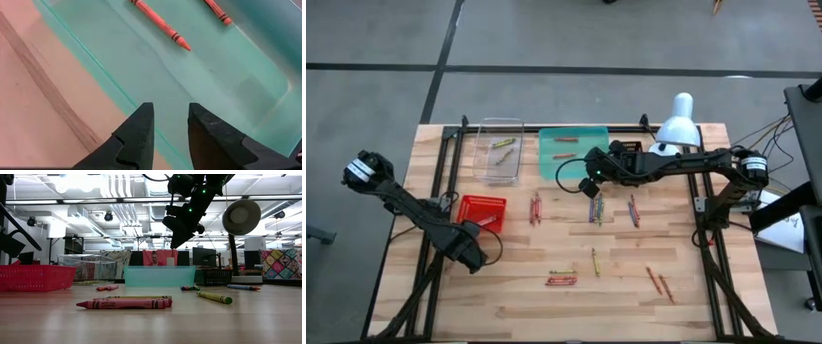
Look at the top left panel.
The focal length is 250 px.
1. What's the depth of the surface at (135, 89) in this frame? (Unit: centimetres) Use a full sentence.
The surface at (135, 89) has a depth from the camera of 24.4 centimetres.
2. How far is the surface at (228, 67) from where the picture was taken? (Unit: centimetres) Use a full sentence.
From the viewpoint of this photo, the surface at (228, 67) is 27.3 centimetres away.
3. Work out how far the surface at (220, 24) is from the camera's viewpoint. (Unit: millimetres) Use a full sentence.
From where the picture was taken, the surface at (220, 24) is about 289 millimetres away.
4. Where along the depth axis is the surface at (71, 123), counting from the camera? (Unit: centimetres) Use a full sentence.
From where the picture was taken, the surface at (71, 123) is about 22.3 centimetres away.
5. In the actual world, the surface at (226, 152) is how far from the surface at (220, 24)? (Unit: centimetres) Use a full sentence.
The segment joining the surface at (226, 152) and the surface at (220, 24) has a length of 24.6 centimetres.
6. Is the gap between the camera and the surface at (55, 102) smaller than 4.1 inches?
No.
